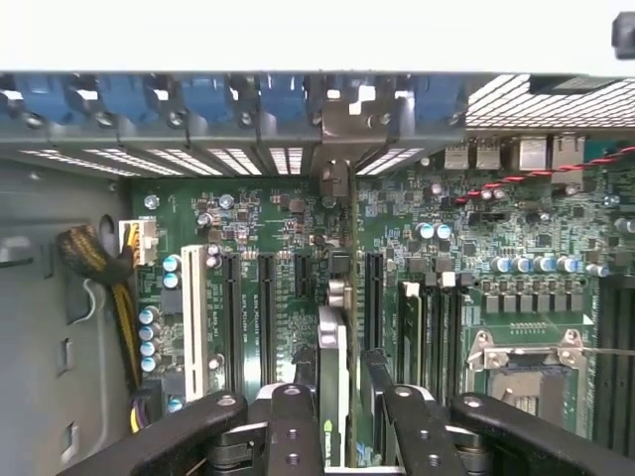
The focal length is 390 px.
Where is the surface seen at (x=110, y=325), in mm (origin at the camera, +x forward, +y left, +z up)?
(209, 111, -45)

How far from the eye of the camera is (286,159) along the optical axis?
158mm

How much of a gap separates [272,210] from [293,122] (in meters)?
0.114

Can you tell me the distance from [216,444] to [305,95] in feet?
0.310

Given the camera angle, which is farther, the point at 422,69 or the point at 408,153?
the point at 408,153

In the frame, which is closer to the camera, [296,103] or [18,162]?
[296,103]

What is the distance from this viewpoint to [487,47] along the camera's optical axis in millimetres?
76

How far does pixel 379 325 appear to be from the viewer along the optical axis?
22.9cm

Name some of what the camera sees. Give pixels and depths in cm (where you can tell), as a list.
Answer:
- motherboard [496,229]: 23.3 cm
- gpu [335,297]

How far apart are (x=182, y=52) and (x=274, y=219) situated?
0.511 ft

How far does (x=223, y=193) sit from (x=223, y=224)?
0.018 m

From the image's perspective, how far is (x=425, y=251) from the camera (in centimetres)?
23.2

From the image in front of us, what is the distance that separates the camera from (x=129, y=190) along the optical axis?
0.223 m

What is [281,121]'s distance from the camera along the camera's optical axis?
0.115 m

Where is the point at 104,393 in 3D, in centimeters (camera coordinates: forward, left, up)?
(20.1, 11.0, -7.8)

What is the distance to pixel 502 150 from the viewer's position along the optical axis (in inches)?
8.76

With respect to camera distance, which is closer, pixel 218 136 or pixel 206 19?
pixel 206 19

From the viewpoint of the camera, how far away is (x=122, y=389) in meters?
0.220
